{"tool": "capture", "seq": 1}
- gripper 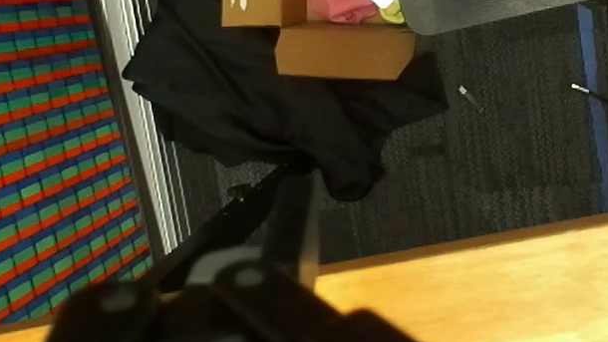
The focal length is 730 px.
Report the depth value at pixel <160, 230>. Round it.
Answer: 1.5 m
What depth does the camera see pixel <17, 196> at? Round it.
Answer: 1.1 m
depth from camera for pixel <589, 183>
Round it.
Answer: 1.3 m
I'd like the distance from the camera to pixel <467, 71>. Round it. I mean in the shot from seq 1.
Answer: 1.4 m
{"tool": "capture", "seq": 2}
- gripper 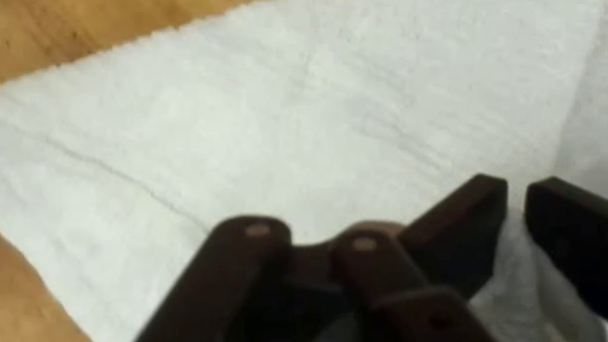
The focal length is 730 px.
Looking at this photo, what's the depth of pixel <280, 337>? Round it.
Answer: 0.1 m
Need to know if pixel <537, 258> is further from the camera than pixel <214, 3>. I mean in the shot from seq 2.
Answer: no
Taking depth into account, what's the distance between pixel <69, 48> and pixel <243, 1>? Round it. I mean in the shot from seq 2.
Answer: 0.1 m
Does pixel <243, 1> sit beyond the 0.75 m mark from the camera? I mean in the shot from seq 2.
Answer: no
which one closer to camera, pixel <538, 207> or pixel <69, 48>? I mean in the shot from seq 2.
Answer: pixel <538, 207>
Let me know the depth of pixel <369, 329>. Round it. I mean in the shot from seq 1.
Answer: 0.1 m
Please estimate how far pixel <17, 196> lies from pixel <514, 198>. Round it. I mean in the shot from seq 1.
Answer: 0.9 m
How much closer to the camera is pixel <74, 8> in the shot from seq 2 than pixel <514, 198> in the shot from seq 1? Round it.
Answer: 1.1 m
